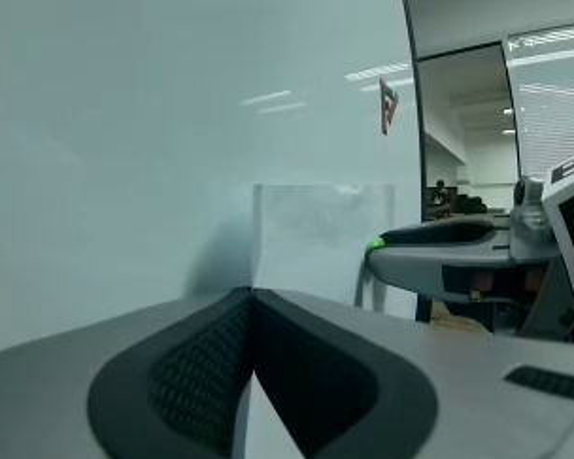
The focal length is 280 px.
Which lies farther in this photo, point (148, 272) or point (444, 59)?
point (444, 59)

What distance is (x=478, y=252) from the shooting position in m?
0.178

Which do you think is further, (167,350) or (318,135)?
(318,135)

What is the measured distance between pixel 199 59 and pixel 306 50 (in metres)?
0.085

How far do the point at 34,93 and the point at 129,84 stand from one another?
1.22 inches

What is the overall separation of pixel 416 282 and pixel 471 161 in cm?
254.6

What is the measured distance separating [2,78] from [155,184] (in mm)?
59

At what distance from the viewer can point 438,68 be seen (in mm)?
2071

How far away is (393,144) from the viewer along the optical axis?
28.6 centimetres

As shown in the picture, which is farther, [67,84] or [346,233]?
[346,233]

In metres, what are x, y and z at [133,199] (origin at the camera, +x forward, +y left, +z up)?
(0.087, 0.051, 0.008)

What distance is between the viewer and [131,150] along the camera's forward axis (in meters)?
0.083

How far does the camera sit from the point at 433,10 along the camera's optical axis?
178.3cm

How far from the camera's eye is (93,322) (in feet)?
0.269

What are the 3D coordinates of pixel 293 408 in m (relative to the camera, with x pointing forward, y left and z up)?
(0.097, -0.003, -0.063)

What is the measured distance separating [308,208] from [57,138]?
0.400 ft

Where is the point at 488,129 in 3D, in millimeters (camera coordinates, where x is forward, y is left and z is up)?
(1989, -1646, 709)

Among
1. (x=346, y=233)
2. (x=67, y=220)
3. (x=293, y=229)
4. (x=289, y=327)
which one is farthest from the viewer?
(x=346, y=233)

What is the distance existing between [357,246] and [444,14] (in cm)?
258.6

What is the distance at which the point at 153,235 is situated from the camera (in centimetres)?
9.5

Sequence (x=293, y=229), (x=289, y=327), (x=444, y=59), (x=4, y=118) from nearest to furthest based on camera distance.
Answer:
(x=4, y=118), (x=289, y=327), (x=293, y=229), (x=444, y=59)

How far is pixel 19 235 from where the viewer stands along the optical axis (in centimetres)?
6.1

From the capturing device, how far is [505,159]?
1928mm
